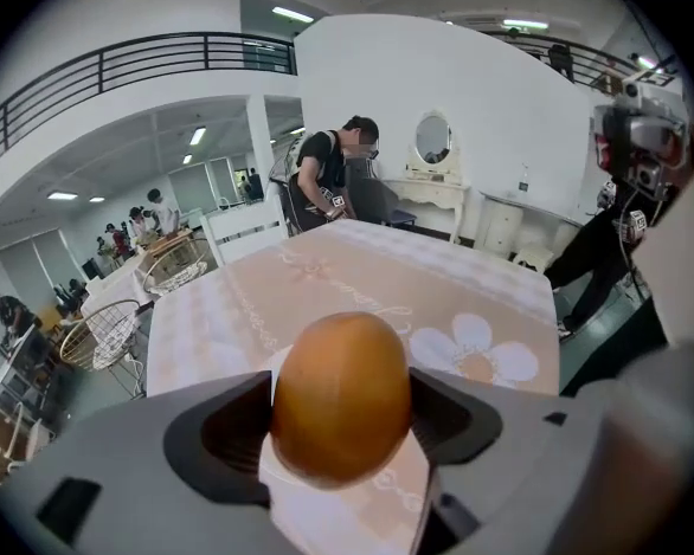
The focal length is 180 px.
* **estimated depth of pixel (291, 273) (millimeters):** 374
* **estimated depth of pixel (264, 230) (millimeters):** 795
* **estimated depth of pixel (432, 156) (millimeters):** 1859
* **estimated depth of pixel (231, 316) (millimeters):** 270
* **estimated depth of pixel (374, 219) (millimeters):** 1826
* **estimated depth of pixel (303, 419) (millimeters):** 65
